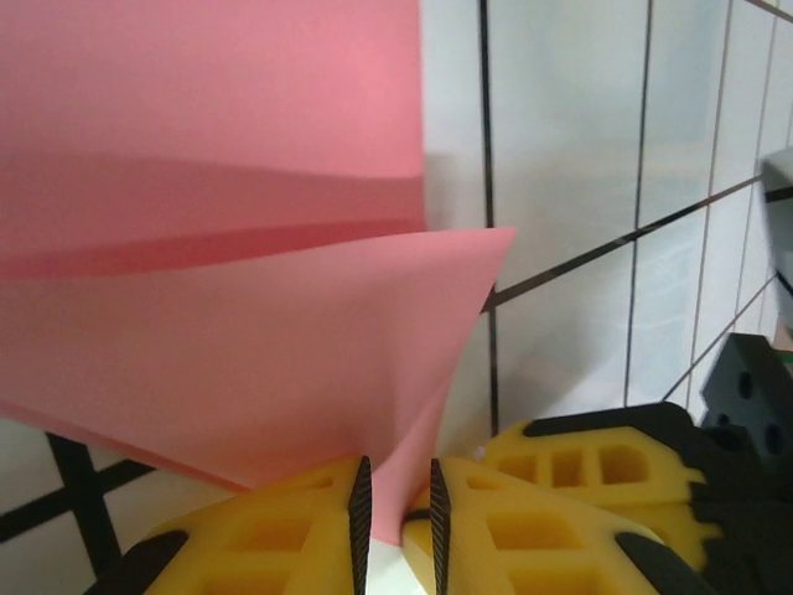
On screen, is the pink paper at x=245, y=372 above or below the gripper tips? Above
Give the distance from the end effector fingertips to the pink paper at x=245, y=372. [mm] Roughly 38 millimeters
